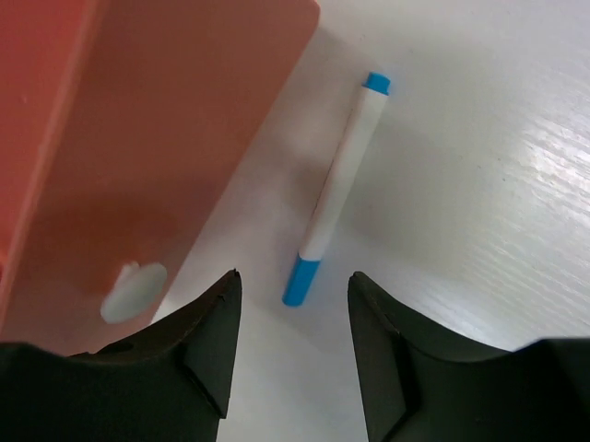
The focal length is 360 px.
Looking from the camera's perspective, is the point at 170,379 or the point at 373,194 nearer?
the point at 170,379

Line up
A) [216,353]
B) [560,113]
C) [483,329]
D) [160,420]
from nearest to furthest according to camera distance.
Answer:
[160,420]
[216,353]
[560,113]
[483,329]

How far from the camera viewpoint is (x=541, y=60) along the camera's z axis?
13.3 cm

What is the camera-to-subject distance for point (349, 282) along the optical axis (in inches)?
5.61

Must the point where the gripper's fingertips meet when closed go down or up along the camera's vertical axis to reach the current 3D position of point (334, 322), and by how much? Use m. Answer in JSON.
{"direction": "down", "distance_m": 0.031}

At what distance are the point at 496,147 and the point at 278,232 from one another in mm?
110

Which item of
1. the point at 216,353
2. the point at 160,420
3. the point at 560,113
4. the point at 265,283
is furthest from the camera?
the point at 265,283

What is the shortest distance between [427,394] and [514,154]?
4.69 inches

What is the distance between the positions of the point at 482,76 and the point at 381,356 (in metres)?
0.117

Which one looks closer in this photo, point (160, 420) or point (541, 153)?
point (160, 420)

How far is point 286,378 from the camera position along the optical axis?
216 millimetres

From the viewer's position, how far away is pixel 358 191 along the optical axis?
17.3cm

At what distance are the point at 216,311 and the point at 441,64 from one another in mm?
129

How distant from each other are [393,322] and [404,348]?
1.7 centimetres

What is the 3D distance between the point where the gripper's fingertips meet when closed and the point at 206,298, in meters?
0.047

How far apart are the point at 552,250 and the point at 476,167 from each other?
4.5 cm

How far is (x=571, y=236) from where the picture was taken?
14.0cm

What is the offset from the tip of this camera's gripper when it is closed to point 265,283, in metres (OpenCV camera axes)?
(-0.018, 0.011, 0.059)

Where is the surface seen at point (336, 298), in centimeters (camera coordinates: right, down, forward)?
(1.8, 3.8, 19.1)

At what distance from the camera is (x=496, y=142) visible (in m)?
0.144

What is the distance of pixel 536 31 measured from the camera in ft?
0.432

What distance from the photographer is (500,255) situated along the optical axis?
6.01 inches

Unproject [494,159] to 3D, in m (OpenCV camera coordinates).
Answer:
(0.078, -0.027, 0.146)

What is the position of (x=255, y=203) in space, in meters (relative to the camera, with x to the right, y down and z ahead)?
(-0.025, -0.012, 0.199)

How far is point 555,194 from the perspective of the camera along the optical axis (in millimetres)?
140

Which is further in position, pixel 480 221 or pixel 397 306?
pixel 480 221

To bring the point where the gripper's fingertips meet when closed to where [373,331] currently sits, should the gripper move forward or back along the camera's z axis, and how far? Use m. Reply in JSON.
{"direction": "back", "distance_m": 0.050}
